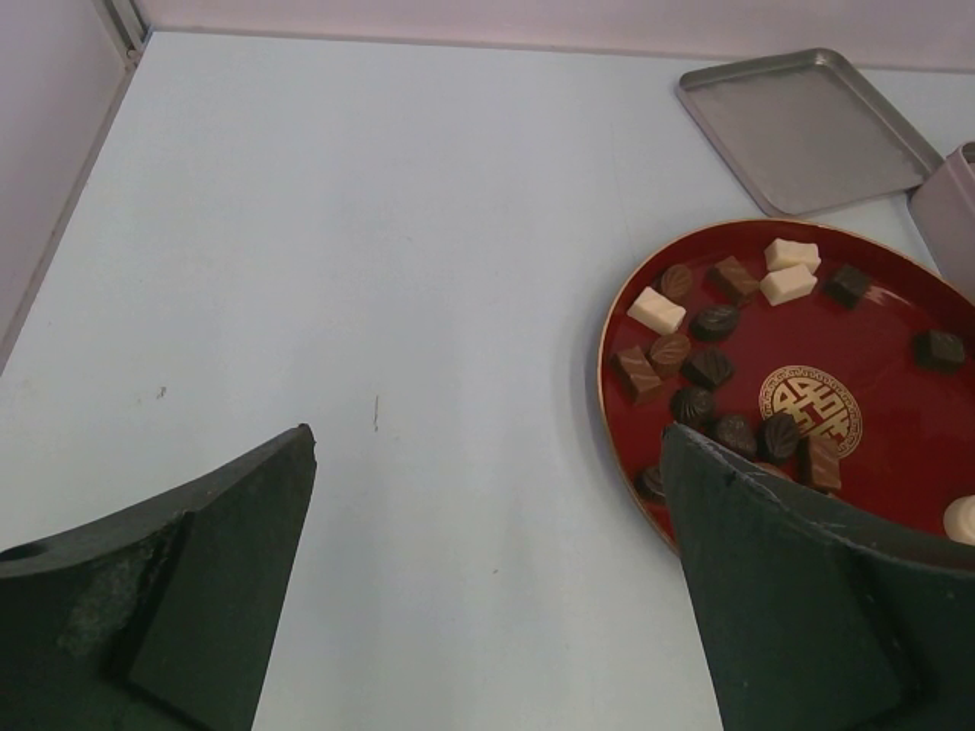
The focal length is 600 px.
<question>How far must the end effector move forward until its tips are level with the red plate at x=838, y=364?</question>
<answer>Approx. 18.7 centimeters.</answer>
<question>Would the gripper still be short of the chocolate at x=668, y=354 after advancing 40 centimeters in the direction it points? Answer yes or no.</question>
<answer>No.</answer>
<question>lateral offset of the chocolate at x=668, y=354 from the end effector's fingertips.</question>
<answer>Right: 12.0 centimeters.</answer>
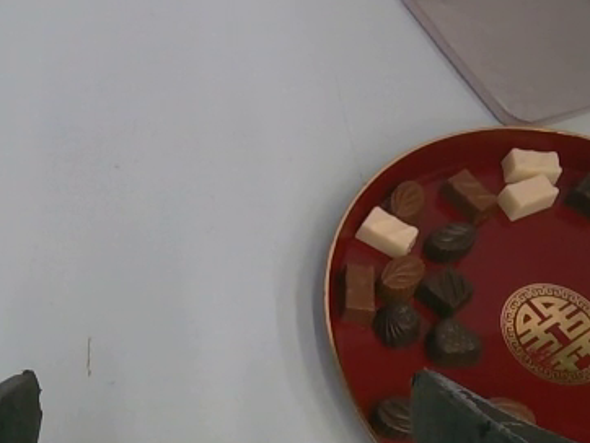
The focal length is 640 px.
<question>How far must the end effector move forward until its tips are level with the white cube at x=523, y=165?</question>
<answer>Approx. 27.9 centimeters.</answer>
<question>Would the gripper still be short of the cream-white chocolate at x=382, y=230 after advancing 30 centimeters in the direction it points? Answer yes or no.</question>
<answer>No.</answer>
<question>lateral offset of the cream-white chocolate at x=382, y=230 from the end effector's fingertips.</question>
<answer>Right: 10.1 centimeters.</answer>
